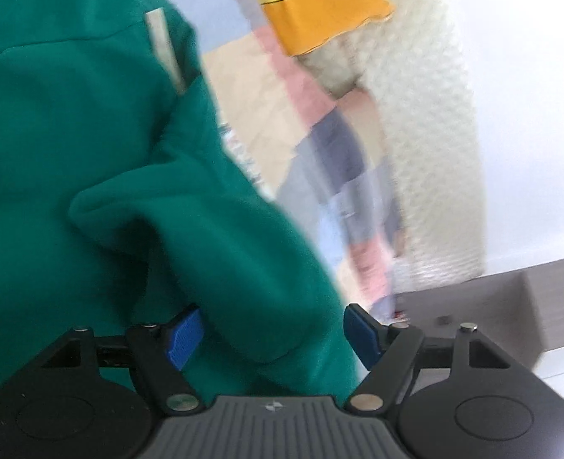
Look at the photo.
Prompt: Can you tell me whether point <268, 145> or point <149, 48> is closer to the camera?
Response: point <149, 48>

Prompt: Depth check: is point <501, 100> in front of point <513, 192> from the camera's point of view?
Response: yes

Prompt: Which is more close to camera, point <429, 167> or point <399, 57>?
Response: point <399, 57>

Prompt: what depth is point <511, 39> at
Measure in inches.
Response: 28.8 inches

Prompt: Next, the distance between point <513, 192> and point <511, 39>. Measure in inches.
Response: 26.4 inches

